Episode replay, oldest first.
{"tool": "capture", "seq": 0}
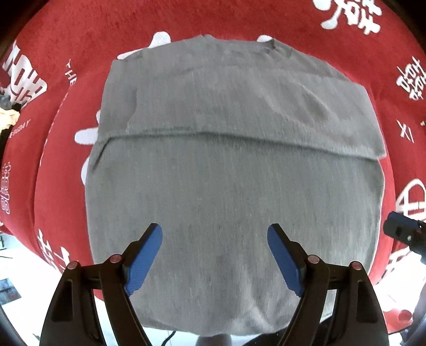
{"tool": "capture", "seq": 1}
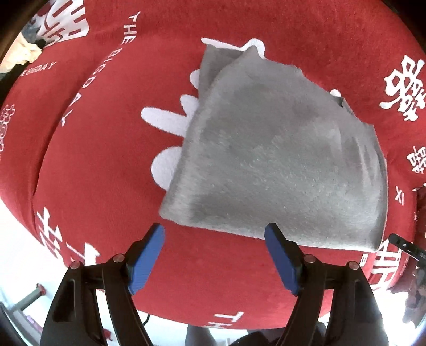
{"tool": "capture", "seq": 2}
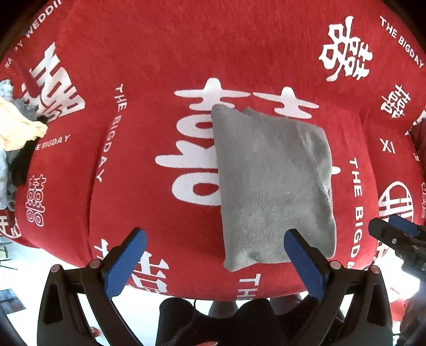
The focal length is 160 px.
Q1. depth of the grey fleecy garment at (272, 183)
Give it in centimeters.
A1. It's about 24.7 cm away.

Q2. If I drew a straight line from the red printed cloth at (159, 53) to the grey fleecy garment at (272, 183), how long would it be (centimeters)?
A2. Roughly 36.3 cm.

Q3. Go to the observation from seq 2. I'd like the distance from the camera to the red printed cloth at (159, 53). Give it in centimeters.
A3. It's roughly 27.3 cm from the lens.

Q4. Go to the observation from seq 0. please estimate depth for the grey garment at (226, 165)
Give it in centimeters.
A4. That's 15.7 cm.

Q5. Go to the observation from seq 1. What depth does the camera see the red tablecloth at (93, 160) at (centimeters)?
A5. Depth: 16.9 cm.

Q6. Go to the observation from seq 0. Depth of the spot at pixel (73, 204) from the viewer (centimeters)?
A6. It's roughly 17.2 cm from the lens.

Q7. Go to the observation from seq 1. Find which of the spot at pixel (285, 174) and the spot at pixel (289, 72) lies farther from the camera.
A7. I think the spot at pixel (289, 72).

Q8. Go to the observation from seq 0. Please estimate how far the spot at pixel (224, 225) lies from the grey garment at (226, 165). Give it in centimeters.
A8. 5.7 cm

